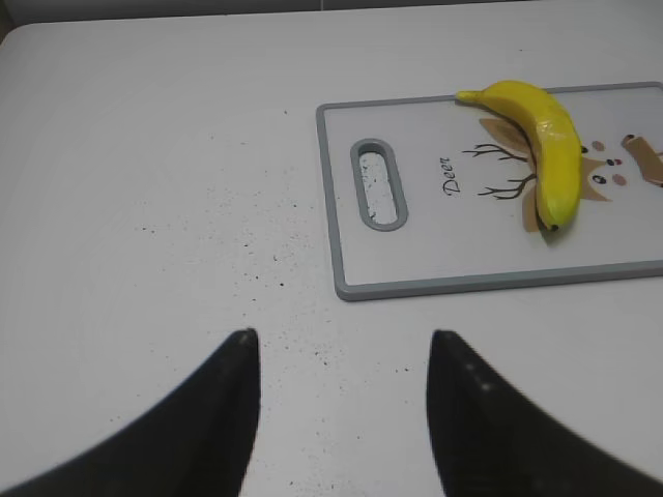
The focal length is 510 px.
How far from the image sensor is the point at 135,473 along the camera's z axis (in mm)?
65

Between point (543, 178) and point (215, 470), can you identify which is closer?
point (215, 470)

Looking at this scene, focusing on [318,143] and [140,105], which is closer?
[318,143]

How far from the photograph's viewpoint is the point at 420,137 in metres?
0.48

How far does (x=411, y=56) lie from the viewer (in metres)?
0.57

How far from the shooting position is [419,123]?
0.49 m

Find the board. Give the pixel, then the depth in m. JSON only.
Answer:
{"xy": [435, 250], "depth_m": 0.401}

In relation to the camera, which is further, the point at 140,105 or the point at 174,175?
the point at 140,105

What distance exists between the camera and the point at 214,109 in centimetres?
51.7

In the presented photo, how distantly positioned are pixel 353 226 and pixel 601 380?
0.675 feet

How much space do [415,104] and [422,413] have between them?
1.007ft

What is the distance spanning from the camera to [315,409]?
1.089ft

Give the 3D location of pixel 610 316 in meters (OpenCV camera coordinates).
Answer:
(0.202, 0.062, 0.372)

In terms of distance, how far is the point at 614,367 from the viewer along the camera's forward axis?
348mm

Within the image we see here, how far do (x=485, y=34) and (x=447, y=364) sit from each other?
1.912ft

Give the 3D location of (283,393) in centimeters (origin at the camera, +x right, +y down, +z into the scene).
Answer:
(-3.2, 10.8, 33.9)

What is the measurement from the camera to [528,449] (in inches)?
2.83
